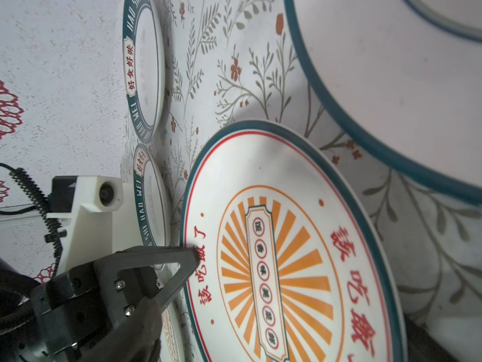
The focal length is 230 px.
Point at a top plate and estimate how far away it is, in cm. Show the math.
Position in the image: (471, 115)
Endpoints: (418, 181), (461, 38)
Apparent size = √((461 - 418)² + (181 - 38)²) = 149 px
Actual size ≈ 4.1 cm
Depth = focal length · actual size / apparent size = 230 · 4.1 / 149 = 6.3 cm
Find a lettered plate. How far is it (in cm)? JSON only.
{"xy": [291, 289], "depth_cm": 12.7}
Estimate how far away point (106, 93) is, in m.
0.498
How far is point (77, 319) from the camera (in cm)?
16.4
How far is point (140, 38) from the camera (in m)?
0.309
